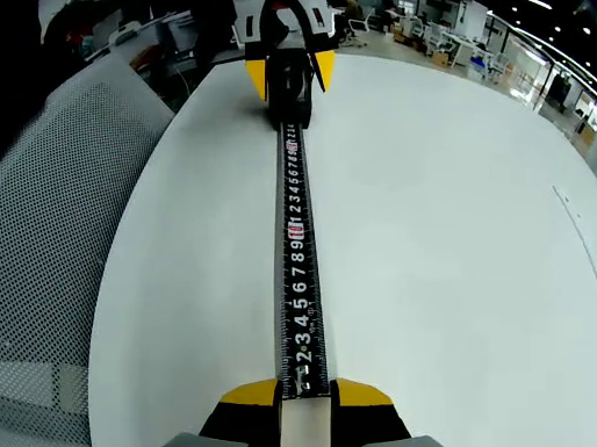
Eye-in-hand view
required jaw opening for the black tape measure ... 2.4 cm
